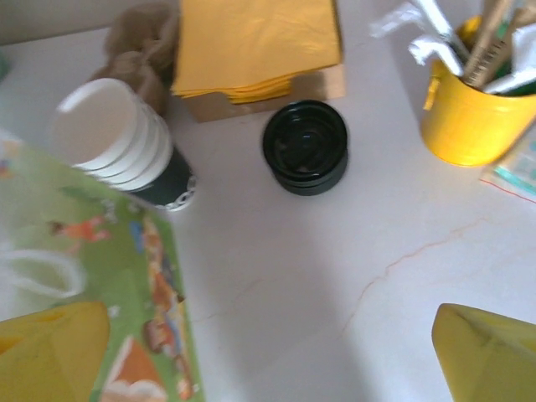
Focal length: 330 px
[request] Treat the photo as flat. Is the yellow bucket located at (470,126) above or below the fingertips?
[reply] above
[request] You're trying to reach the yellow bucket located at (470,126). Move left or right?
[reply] right
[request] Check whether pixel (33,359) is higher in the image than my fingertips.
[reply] no
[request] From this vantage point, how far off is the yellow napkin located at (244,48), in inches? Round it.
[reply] 16
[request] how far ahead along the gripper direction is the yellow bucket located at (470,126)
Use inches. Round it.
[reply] 9
